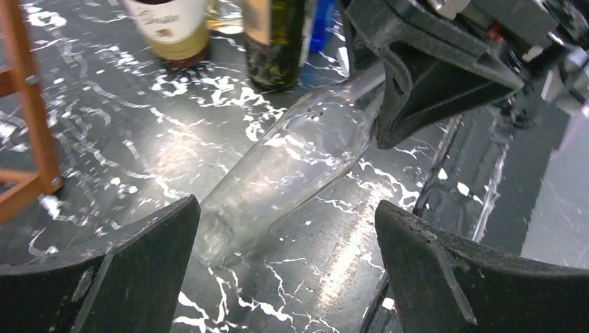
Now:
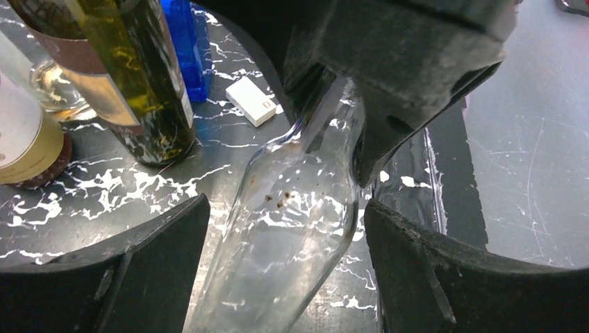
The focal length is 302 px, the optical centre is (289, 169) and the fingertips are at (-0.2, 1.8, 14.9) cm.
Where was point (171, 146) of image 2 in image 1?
[279, 77]
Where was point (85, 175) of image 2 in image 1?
[209, 73]
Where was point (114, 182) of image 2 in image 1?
[227, 87]
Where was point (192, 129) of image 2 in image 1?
[300, 70]
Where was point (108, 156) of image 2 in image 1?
[231, 66]
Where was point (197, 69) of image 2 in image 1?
[323, 24]
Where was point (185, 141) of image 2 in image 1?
[290, 78]
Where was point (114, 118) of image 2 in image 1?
[255, 33]
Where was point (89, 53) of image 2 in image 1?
out of view
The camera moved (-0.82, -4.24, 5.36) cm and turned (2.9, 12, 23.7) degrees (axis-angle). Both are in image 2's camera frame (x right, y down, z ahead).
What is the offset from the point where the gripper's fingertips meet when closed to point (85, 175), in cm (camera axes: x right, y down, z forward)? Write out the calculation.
Same point in image 1: (209, 73)
Lens distortion: small
Without the rotation = (209, 73) rotated by (-2.9, -12, -23.7) degrees = (107, 138)
Shift in y = 138 − 175 = -37 px
Pixels from centre = 138 − 169 = -31 px
Depth = (focal length × move down − pixels from centre × move ahead) / shift = (302 × (-4.24) − (-31) × 5.36) / (-37) = (-1280.48 − (-166.16)) / (-37) = -1114.32 / (-37) = 30.1 cm
Right of the camera ≈ -20.7 cm
Down from the camera ≈ 0.6 cm
From the fingertips = (right, down, depth) − fingertips = (-20.7, 0.6, 30.1) − (-0.2, 1.8, 14.9) = (-20.5, -1.2, 15.2) cm
Would the fingertips close on that exact spot? no
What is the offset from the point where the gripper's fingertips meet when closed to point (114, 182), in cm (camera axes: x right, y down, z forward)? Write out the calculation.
Same point in image 1: (227, 87)
Lens distortion: small
Without the rotation = (227, 87) rotated by (-2.9, -12, -23.7) degrees = (132, 144)
Shift in y = 144 − 182 = -38 px
Pixels from centre = 144 − 169 = -25 px
Depth = (focal length × move down − pixels from centre × move ahead) / shift = (302 × (-4.24) − (-25) × 5.36) / (-38) = (-1280.48 − (-134)) / (-38) = -1146.48 / (-38) = 30.2 cm
Right of the camera ≈ -17.6 cm
Down from the camera ≈ 1.4 cm
From the fingertips = (right, down, depth) − fingertips = (-17.6, 1.4, 30.2) − (-0.2, 1.8, 14.9) = (-17.4, -0.4, 15.3) cm
Would the fingertips close on that exact spot? no
